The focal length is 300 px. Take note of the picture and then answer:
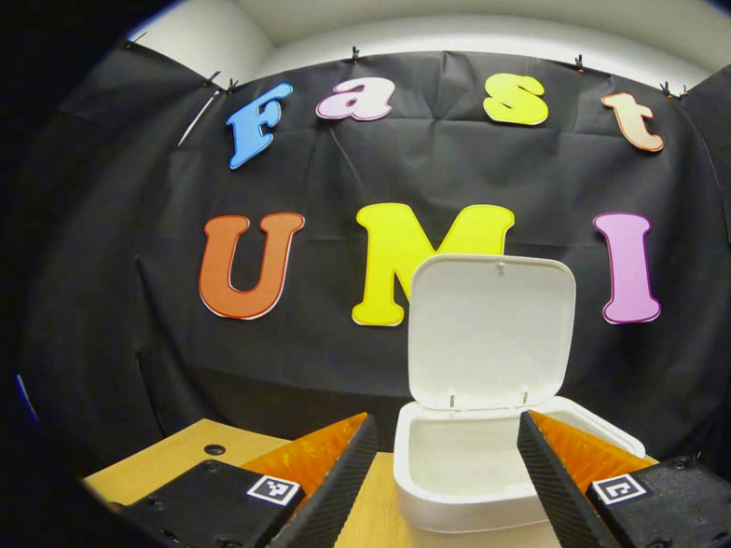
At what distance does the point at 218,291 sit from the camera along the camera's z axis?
2.215 ft

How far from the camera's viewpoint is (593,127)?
0.519 m

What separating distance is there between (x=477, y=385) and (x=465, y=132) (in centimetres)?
61.9

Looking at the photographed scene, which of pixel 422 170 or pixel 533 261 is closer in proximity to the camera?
pixel 533 261

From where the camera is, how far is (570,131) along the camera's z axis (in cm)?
53.7

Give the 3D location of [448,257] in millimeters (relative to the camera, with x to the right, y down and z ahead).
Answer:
(80, -19, 282)

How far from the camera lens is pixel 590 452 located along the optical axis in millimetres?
70

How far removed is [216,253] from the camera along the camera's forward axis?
69.7cm

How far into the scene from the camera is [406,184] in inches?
24.33

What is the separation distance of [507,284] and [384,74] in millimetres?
806

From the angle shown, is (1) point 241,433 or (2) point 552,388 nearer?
(2) point 552,388

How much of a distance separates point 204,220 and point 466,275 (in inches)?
28.78

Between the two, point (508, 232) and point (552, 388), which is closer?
point (552, 388)

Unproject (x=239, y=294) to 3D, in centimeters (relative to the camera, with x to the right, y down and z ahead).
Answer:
(-30.4, 4.7, 66.4)

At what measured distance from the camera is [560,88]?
55.6 cm

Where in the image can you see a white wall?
(420, 31)

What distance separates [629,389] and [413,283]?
63.0 centimetres

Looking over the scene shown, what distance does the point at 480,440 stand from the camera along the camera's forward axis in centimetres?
27.4
